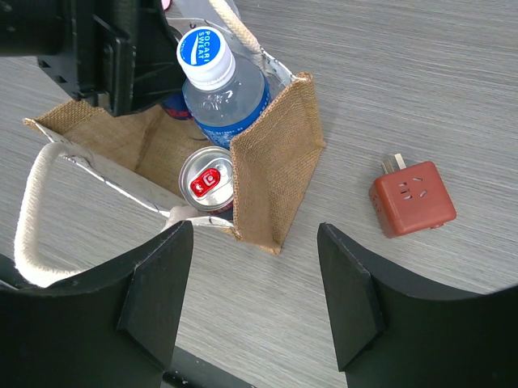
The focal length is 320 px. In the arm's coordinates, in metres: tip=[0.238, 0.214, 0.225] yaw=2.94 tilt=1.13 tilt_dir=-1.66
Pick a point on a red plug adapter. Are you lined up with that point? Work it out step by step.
Red plug adapter: pixel (410, 200)
Spot straight below the gripper: (301, 255)
Gap right in the image ≈ 0.105 m
Gap up in the image ≈ 0.045 m
Image right, in the arm's axes = (cos(yaw), sin(yaw)) = (cos(2.94), sin(2.94)) = (-0.980, 0.200)
Image up, in the arm's axes = (-sin(yaw), cos(yaw)) = (-0.200, -0.980)
Move = gap right × image right + gap up × image up = 0.105 × (-0.980, 0.200) + 0.045 × (-0.200, -0.980) = (-0.112, -0.023) m
Target = tip + move = (0.238, 0.214) + (-0.112, -0.023) = (0.126, 0.191) m
Distance to move = √((-0.112)² + (-0.023)²) = 0.114 m
Lined up (within 0.02 m)? 0.114 ≥ 0.02, so no
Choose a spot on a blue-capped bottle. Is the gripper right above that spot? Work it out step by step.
Blue-capped bottle: pixel (225, 88)
Spot straight below the gripper: (301, 255)
Gap right in the image ≈ -0.025 m
Gap up in the image ≈ 0.091 m
Image right, in the arm's axes = (cos(yaw), sin(yaw)) = (cos(2.94), sin(2.94)) = (-0.980, 0.200)
Image up, in the arm's axes = (-sin(yaw), cos(yaw)) = (-0.200, -0.980)
Move = gap right × image right + gap up × image up = -0.025 × (-0.980, 0.200) + 0.091 × (-0.200, -0.980) = (0.006, -0.094) m
Target = tip + move = (0.238, 0.214) + (0.006, -0.094) = (0.244, 0.120) m
Distance to move = √(0.006² + (-0.094)²) = 0.094 m
Lined up (within 0.02 m)? 0.094 ≥ 0.02, so no
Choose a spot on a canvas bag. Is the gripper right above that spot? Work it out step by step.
Canvas bag: pixel (139, 151)
Spot straight below the gripper: (301, 255)
Gap right in the image ≈ -0.183 m
Gap up in the image ≈ 0.119 m
Image right, in the arm's axes = (cos(yaw), sin(yaw)) = (cos(2.94), sin(2.94)) = (-0.980, 0.200)
Image up, in the arm's axes = (-sin(yaw), cos(yaw)) = (-0.200, -0.980)
Move = gap right × image right + gap up × image up = -0.183 × (-0.980, 0.200) + 0.119 × (-0.200, -0.980) = (0.156, -0.153) m
Target = tip + move = (0.238, 0.214) + (0.156, -0.153) = (0.394, 0.061) m
Distance to move = √(0.156² + (-0.153)²) = 0.219 m
Lined up (within 0.02 m)? 0.219 ≥ 0.02, so no
